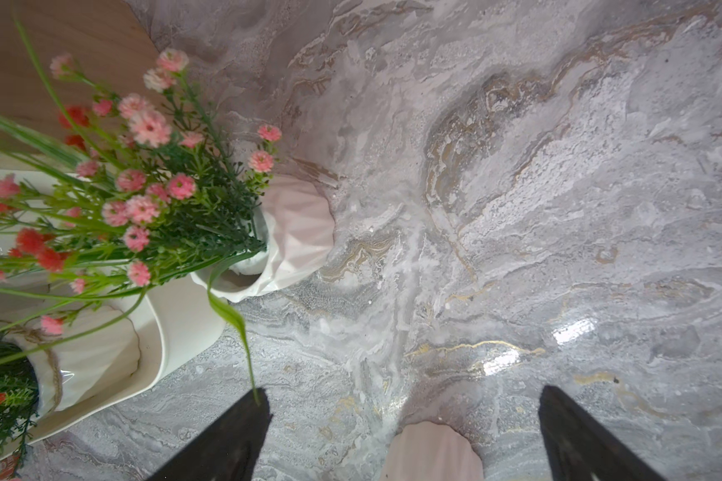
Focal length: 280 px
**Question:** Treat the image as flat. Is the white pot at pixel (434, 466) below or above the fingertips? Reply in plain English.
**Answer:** The white pot at pixel (434, 466) appears below the fingertips in the image.

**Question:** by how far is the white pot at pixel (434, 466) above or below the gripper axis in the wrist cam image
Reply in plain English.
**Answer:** 15.4 centimeters down in the tool frame.

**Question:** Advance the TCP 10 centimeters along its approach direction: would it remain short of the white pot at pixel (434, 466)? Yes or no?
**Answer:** No.

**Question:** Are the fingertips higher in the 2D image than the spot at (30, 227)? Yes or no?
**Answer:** No.

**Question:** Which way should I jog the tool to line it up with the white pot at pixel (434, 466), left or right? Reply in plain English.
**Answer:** For the white pot at pixel (434, 466), it's right.

